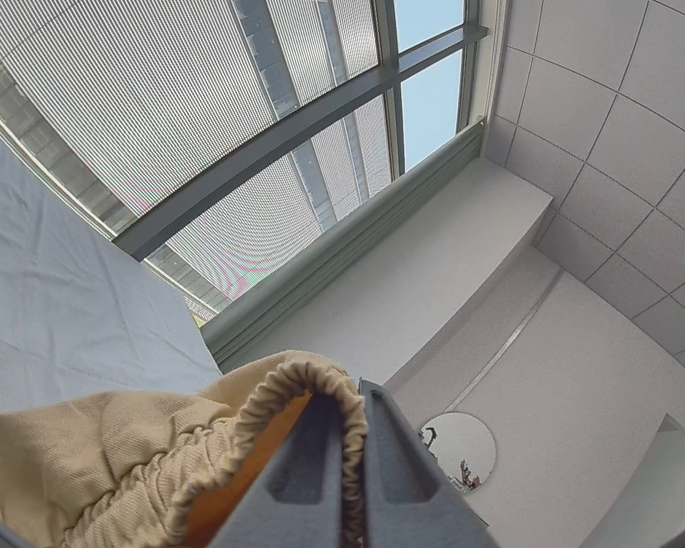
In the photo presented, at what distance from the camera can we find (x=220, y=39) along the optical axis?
90.7 cm

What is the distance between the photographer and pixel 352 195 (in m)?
2.01

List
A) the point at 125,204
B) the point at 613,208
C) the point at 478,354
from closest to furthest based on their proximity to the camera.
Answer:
the point at 125,204 < the point at 613,208 < the point at 478,354

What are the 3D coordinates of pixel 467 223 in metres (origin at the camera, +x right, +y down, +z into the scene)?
(0.990, -0.383, 2.283)

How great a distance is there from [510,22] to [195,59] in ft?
6.41

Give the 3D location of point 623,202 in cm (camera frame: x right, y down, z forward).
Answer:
(202.7, -43.5, 166.9)

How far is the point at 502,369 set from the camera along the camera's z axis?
2432mm

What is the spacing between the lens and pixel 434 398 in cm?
243.9

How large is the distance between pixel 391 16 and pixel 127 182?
1.50 metres

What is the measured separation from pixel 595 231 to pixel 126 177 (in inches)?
123.70

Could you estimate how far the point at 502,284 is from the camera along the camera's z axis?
2.75 meters

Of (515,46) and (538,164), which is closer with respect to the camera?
(515,46)

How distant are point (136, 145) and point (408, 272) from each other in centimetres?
181.5

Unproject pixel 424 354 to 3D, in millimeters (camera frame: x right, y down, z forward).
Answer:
(591, 592, 2182)

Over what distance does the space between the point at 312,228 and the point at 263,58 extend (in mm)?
1076

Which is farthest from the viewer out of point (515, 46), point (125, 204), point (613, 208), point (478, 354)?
point (478, 354)

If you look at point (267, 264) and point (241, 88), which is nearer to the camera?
point (241, 88)

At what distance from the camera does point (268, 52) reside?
3.511ft

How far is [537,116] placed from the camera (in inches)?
71.48

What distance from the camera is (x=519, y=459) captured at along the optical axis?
6.827 feet

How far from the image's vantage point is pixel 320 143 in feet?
5.04

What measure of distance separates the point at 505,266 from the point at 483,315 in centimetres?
54.9

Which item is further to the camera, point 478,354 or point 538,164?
point 478,354
